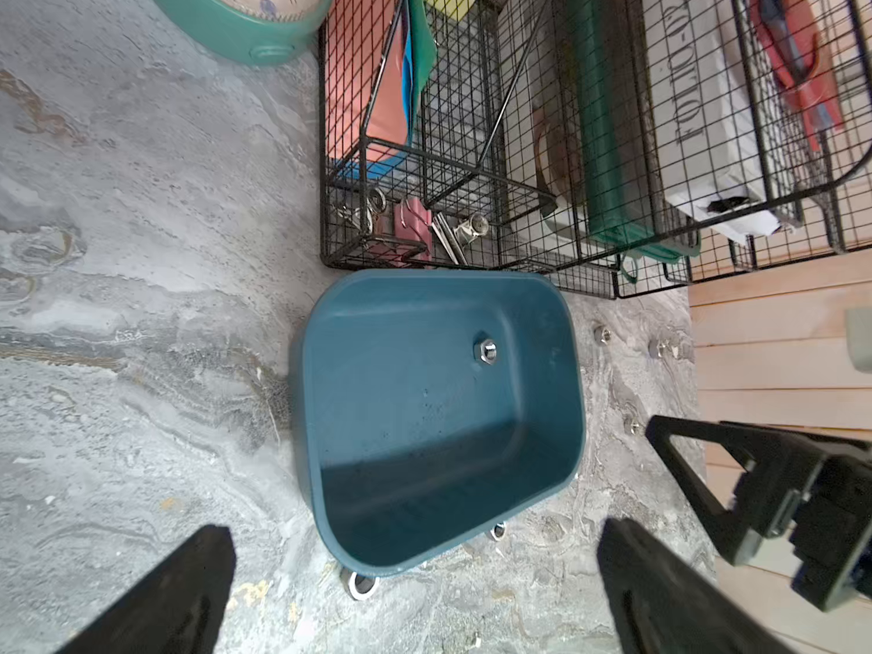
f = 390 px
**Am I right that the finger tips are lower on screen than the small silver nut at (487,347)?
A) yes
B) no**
A

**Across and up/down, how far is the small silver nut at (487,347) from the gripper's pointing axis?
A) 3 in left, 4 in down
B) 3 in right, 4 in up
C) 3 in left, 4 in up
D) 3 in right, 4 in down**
D

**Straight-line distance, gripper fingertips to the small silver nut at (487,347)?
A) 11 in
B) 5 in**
A

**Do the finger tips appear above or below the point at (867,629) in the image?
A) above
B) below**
A

